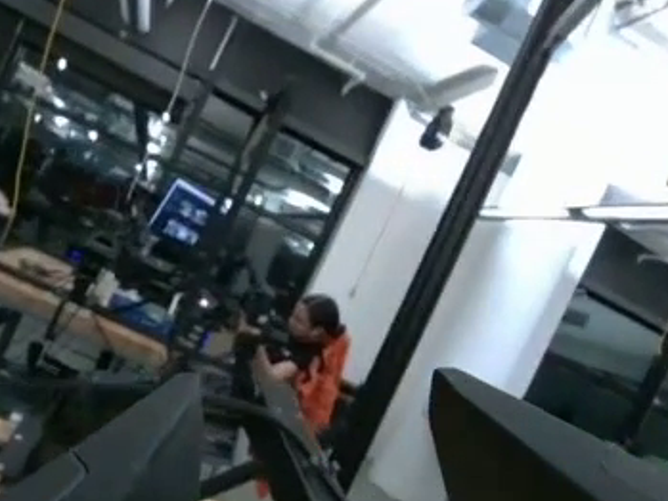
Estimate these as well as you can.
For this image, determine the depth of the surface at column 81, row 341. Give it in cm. I'd estimate 193.9 cm.
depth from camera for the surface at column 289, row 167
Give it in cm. Around 501.6 cm.
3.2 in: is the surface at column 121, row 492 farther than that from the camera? no
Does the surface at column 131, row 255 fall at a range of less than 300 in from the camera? yes
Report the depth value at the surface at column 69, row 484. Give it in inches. 2.4 in from the camera.
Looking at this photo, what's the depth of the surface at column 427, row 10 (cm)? About 405.9 cm from the camera.
